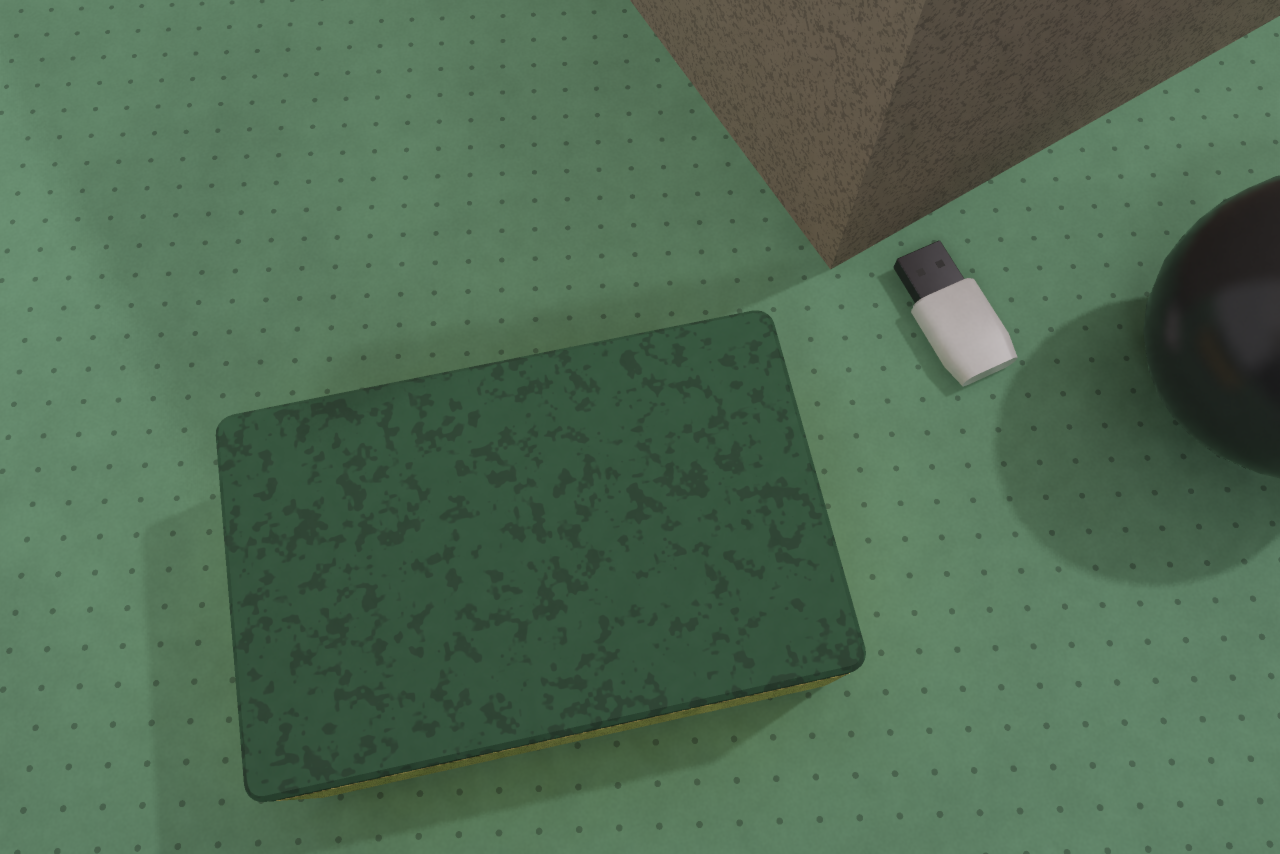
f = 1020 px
How far does the point at (723, 322) lie from the point of view of this shot? (in millimetres)
Approx. 206 mm.
distance from the USB stick at (954, 315) to the point at (327, 691)? (in millimetres)
Approx. 158 mm.
Estimate the camera's range to the sponge at (525, 557). (in millimetres)
Approx. 191 mm.
Camera-to-USB stick at (954, 315) range? (in millimetres)
Approx. 237 mm.
For the log: distance between the sponge at (525, 557) and the point at (638, 525)? (in millimetres)
Approx. 22 mm.
What's the distance to the point at (638, 525) from the camera position? (in millimetres)
Approx. 192 mm.
